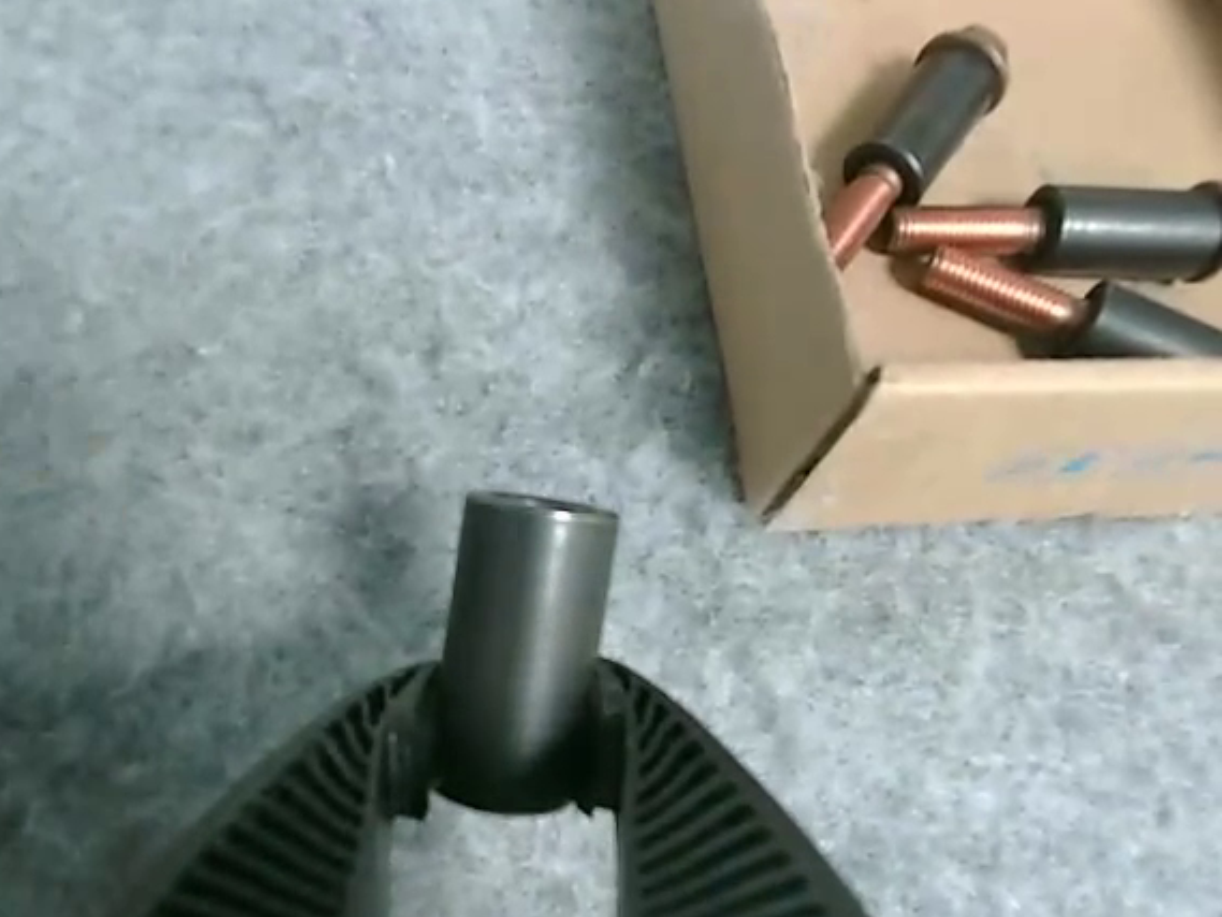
Q1. Estimate the actual length of the bare sleeve at column 525, row 636. [cm]
A1. The actual length of the bare sleeve at column 525, row 636 is close to 4 centimeters.

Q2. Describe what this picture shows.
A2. A gripper with ribbed black fingers holds a dark metal cylinder above a mottled grey surface, next to an open cardboard box holding copper-coloured threaded parts with dark sleeves on them.

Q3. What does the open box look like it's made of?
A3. Brown cardboard

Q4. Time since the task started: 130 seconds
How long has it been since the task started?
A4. It has been 130 seconds since the task started.

Q5. What's the grasp width for the bare sleeve at column 525, row 636? [cm]
A5. The bare sleeve at column 525, row 636 is roughly 2 centimeters across.

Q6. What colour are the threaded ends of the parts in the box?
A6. The threaded ends are a coppery, reddish-orange colour.

